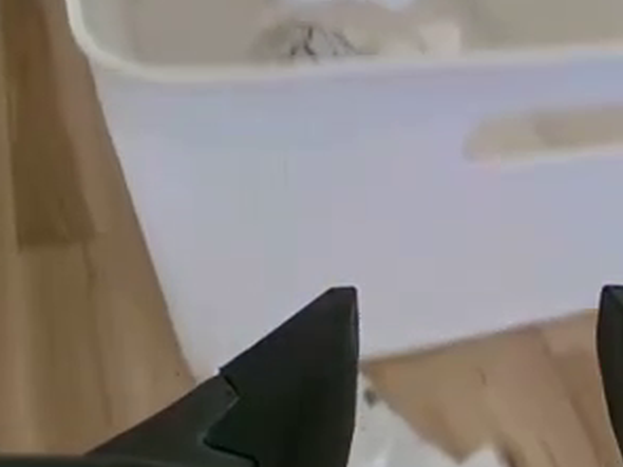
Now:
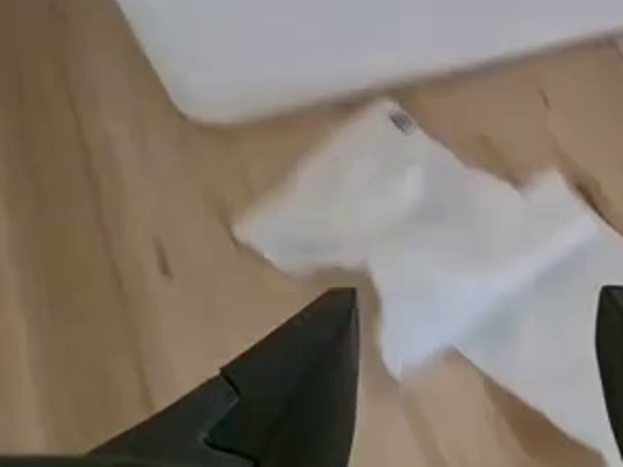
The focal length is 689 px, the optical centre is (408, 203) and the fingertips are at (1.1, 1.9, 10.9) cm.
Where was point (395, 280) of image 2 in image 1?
out of view
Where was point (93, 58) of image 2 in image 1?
[120, 310]
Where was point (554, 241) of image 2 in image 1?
out of view
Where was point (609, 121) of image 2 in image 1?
[533, 399]
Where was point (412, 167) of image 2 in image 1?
[378, 443]
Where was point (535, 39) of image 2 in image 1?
[478, 322]
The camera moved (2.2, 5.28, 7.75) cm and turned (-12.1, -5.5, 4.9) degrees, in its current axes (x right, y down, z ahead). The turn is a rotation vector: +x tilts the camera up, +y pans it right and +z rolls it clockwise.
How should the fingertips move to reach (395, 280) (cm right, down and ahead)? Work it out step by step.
Match in image 1: out of view, so can't triangulate
Depth by eye: about 23.2 cm
Right of the camera = (x - centre x) * depth / focal length = (395 - 408) * 23.2 / 689 = -0.4 cm
Down from the camera = (y - centre y) * depth / focal length = (280 - 203) * 23.2 / 689 = 2.6 cm
Offset = (right, down, depth) - fingertips = (-0.4, 2.6, 23.2) - (1.1, 1.9, 10.9) = (-1.5, 0.7, 12.3) cm
Would closing now pinch that exact spot? no
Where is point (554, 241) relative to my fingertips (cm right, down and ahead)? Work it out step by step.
Match in image 1: out of view, so can't triangulate
Depth by eye: about 23.7 cm
Right of the camera = (x - centre x) * depth / focal length = (554 - 408) * 23.7 / 689 = 5.0 cm
Down from the camera = (y - centre y) * depth / focal length = (241 - 203) * 23.7 / 689 = 1.3 cm
Offset = (right, down, depth) - fingertips = (5.0, 1.3, 23.7) - (1.1, 1.9, 10.9) = (3.9, -0.6, 12.8) cm
Would closing now pinch that exact spot? no
